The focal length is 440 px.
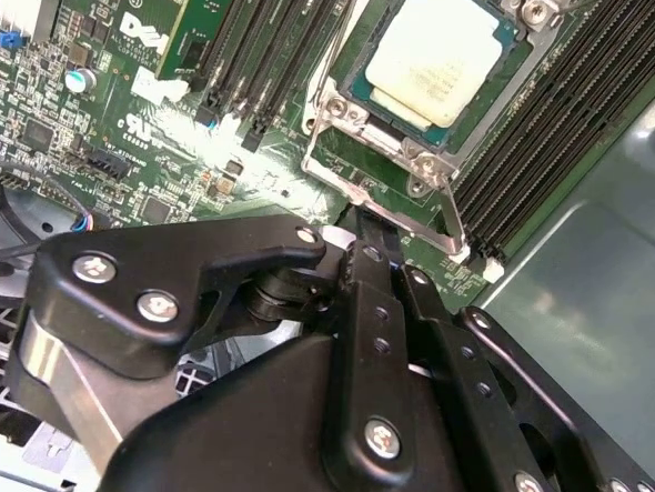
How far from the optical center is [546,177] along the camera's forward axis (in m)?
0.198

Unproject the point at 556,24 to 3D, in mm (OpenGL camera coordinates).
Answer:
(90, 86, -169)

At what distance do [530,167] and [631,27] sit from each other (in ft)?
0.209

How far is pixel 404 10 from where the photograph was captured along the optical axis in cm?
16.3

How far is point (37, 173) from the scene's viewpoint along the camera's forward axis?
0.203 metres

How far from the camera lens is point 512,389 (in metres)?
0.103

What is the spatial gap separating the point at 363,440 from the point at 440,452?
0.021 metres

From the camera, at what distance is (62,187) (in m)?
0.205

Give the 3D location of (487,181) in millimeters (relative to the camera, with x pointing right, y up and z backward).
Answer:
(74, 30, -200)

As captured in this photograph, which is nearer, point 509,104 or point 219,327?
point 219,327

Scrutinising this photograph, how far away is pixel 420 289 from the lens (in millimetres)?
122

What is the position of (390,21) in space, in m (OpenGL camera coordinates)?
(0.024, 0.085, -0.167)

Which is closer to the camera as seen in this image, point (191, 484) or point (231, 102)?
point (191, 484)

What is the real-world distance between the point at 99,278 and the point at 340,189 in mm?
143

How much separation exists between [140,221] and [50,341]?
0.157m

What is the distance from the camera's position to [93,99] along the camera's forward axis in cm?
18.8

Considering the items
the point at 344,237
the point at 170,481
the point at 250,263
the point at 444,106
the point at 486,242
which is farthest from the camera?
the point at 486,242

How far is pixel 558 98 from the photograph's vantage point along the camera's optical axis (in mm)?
183

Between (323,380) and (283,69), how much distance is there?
14.1 cm

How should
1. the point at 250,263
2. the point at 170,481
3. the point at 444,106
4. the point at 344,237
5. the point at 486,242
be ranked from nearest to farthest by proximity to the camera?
1. the point at 170,481
2. the point at 250,263
3. the point at 344,237
4. the point at 444,106
5. the point at 486,242

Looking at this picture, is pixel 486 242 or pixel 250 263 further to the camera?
pixel 486 242

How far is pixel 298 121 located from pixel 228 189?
1.77 inches

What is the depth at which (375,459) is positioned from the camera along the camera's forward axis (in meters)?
0.058
